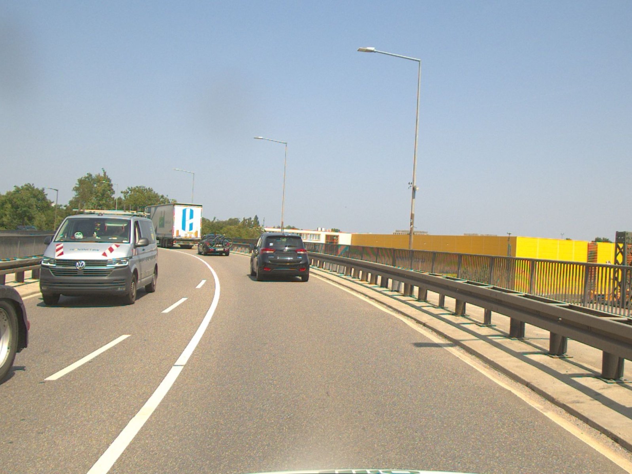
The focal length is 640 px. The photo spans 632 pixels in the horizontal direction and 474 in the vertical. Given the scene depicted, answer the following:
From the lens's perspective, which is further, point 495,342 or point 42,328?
point 495,342

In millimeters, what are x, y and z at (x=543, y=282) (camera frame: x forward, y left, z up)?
(14395, -5191, -983)

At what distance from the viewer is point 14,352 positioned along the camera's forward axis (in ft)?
21.9

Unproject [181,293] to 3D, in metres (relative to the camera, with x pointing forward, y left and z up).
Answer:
(16.76, 3.50, -1.40)

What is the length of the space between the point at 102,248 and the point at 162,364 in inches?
298

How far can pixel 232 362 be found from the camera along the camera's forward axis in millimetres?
7604

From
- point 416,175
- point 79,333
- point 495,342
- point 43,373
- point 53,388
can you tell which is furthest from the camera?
point 416,175

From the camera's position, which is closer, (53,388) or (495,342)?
(53,388)

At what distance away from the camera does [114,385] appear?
633cm

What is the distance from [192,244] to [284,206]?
11.7 m

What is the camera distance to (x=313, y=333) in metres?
9.81

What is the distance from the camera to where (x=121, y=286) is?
14072 mm

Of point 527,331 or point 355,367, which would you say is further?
point 527,331

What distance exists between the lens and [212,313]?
12402 millimetres

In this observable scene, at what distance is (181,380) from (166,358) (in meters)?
1.33

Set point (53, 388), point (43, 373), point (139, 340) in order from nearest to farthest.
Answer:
point (53, 388) < point (43, 373) < point (139, 340)

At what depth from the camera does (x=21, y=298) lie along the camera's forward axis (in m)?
6.83

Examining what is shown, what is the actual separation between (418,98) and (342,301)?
1358 cm

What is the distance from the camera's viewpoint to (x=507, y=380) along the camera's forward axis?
6.62m

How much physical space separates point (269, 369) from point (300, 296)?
9.02 meters

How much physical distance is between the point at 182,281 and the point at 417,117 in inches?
458

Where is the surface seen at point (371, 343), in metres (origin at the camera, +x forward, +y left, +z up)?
(9.02, -0.79, -1.44)

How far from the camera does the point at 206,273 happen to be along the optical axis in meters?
24.9
